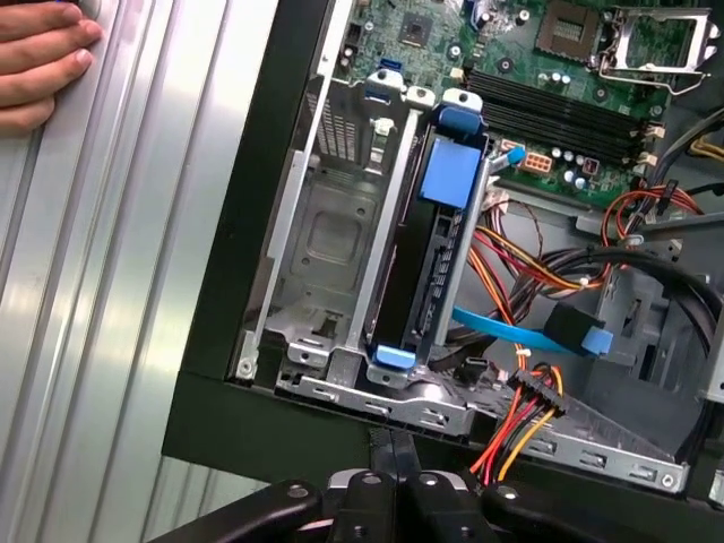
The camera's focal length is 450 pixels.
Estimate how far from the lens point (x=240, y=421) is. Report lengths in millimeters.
179 mm

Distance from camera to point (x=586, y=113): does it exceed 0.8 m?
No

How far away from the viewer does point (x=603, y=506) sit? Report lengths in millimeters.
183 mm

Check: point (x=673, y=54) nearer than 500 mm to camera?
Yes

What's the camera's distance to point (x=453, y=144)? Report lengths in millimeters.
193 mm

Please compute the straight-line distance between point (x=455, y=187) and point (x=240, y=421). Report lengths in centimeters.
13.3 cm

